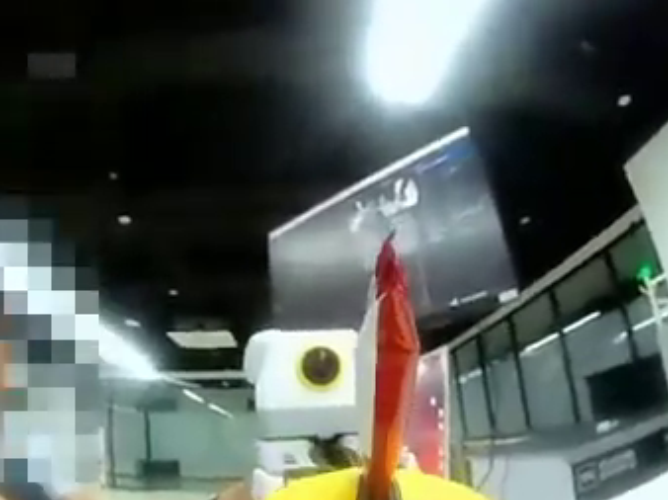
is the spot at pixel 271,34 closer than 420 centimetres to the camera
yep

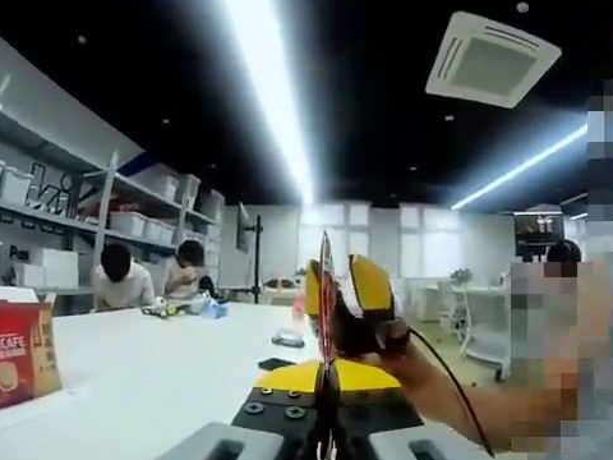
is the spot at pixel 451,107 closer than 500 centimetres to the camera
yep

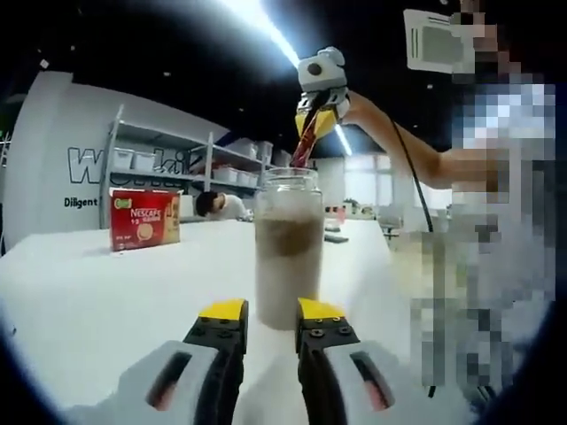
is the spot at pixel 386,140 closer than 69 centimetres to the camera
yep

